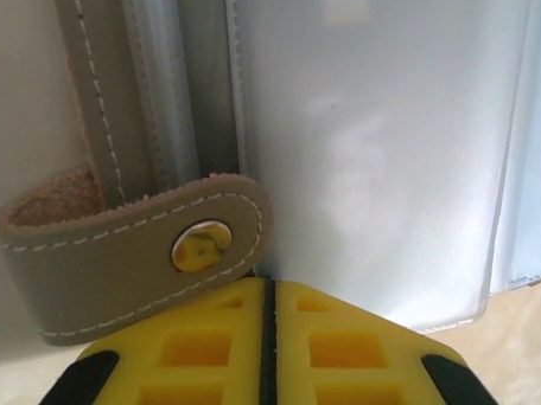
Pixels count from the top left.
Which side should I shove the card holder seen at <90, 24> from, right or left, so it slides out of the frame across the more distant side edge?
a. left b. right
a.
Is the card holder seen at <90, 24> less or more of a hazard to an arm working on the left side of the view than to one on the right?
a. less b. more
b.
